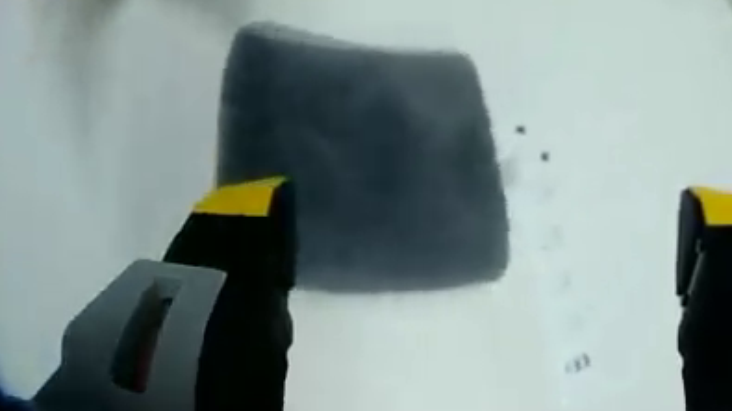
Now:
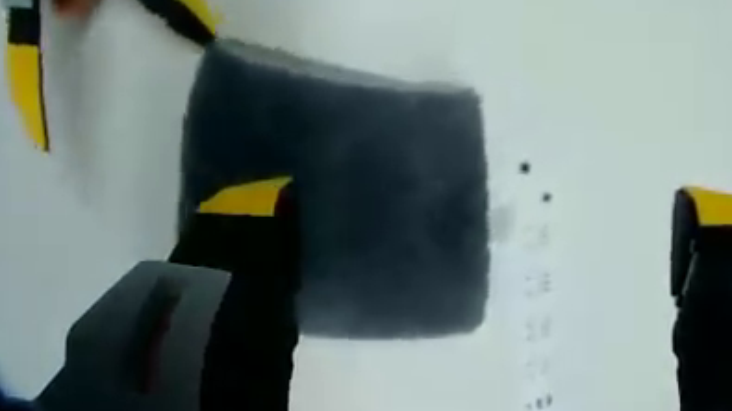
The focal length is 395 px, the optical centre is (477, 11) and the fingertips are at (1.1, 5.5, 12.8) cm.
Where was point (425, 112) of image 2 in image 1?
[427, 75]
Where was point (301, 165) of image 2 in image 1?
[321, 123]
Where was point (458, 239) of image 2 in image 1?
[469, 191]
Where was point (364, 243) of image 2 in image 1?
[381, 196]
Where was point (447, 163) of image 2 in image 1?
[452, 120]
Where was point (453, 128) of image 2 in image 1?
[453, 88]
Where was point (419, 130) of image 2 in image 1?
[424, 91]
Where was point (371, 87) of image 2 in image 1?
[378, 55]
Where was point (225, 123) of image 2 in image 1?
[252, 86]
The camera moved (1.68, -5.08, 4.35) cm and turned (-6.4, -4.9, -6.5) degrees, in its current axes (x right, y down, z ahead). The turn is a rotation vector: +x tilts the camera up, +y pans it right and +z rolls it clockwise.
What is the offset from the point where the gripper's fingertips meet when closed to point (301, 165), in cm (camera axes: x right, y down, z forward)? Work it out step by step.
Match in image 1: (321, 123)
Lens distortion: too large to triangulate
Depth ≈ 18.3 cm
Right of the camera ≈ -9.3 cm
Down from the camera ≈ 8.2 cm
From the fingertips = (right, down, depth) - fingertips = (-9.3, 8.2, 18.3) - (1.1, 5.5, 12.8) = (-10.4, 2.7, 5.5) cm
Would closing now pinch that exact spot? no
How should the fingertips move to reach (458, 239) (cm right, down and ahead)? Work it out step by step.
Match in image 1: (469, 191)
Lens distortion: too large to triangulate
Depth ≈ 19.9 cm
Right of the camera ≈ -1.1 cm
Down from the camera ≈ 13.1 cm
From the fingertips = (right, down, depth) - fingertips = (-1.1, 13.1, 19.9) - (1.1, 5.5, 12.8) = (-2.2, 7.6, 7.1) cm
Would closing now pinch that exact spot? no
